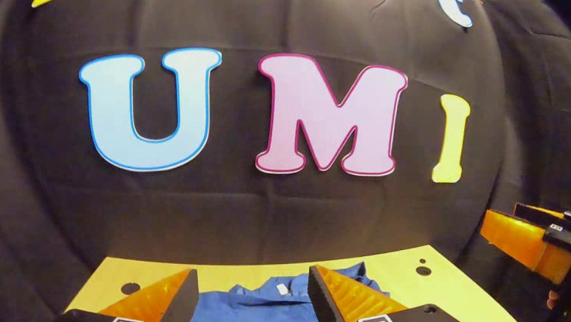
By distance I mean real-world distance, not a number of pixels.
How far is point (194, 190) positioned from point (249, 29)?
46.0 cm

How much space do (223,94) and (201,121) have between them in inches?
3.37

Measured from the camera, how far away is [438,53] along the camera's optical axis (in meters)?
0.554

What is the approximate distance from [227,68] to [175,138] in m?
0.216

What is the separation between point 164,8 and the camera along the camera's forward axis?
427 mm

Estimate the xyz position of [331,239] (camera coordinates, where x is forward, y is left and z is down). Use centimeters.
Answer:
(67.7, -14.0, 25.4)

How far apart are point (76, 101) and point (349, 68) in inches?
26.44

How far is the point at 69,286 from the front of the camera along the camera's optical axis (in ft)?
1.780

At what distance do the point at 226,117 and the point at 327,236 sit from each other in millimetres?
457

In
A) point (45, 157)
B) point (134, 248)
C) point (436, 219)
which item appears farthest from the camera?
point (436, 219)

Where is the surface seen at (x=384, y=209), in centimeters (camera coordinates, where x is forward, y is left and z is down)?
(67.0, -29.3, 15.2)

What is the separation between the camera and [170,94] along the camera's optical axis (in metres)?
0.493

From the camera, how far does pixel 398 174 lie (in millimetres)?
637

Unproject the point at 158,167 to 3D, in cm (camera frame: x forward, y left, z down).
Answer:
(53.1, 29.9, 1.3)

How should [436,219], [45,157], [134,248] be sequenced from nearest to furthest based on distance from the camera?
[45,157] → [134,248] → [436,219]

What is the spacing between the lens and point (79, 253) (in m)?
0.545

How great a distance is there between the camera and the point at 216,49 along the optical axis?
48.7cm

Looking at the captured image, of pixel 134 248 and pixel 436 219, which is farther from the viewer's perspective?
pixel 436 219

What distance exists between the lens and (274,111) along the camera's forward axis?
537mm

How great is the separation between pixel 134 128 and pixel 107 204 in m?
0.255

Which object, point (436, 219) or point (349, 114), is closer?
point (349, 114)

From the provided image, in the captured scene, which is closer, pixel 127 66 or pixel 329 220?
pixel 127 66

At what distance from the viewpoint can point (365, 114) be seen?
56.1 centimetres
